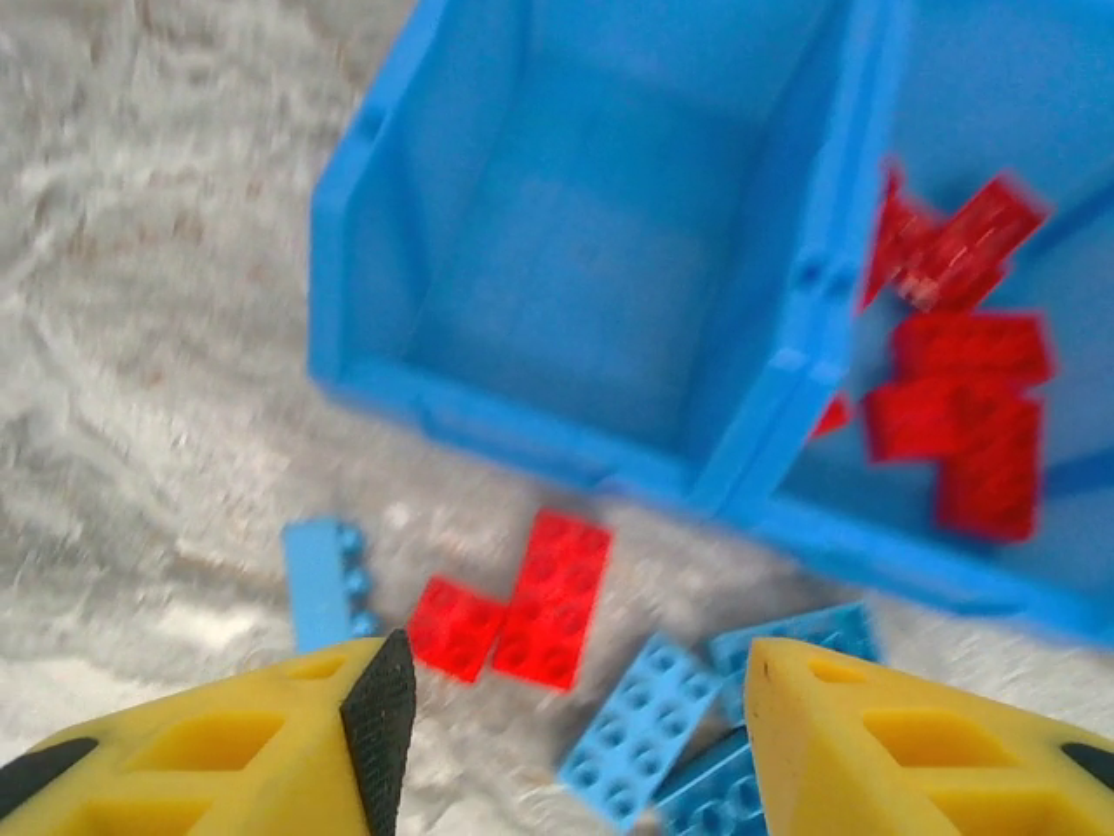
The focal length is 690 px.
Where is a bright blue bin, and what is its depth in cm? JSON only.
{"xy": [594, 209], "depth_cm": 33.2}
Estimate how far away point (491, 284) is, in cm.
31.5
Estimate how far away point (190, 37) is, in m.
0.34
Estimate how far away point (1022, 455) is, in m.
0.29
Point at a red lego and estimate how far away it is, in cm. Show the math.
Pixel: (550, 608)
Edges: (531, 680), (577, 519)
Size in pixels = sqrt((577 - 531)**2 + (680 - 519)**2) = 167 px
True size ~ 6.2 cm
Distance from the camera = focal length * true size / size in pixels = 690 * 6.2 / 167 = 25.6 cm
